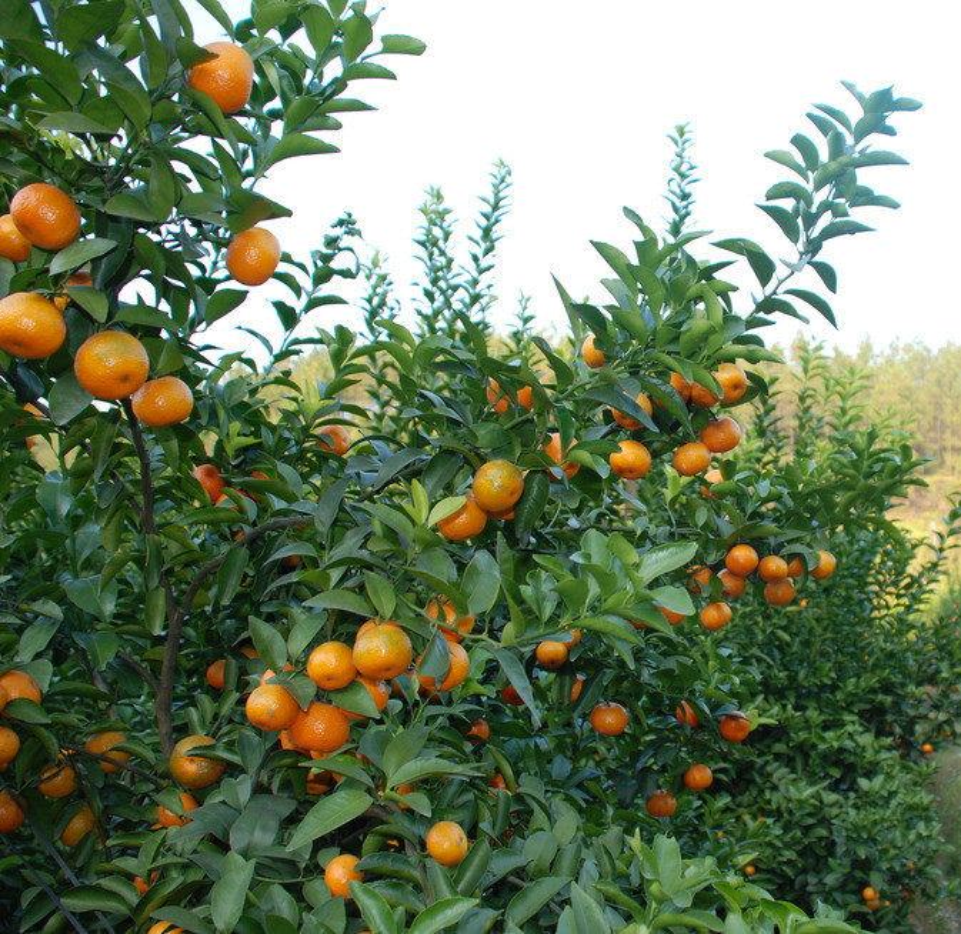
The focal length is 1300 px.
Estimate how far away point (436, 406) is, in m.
1.116
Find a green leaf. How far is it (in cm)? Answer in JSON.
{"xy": [330, 816], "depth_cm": 93.9}
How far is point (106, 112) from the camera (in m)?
0.902
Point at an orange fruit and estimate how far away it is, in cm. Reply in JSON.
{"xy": [112, 364], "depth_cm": 94.8}
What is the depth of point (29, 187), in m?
0.924
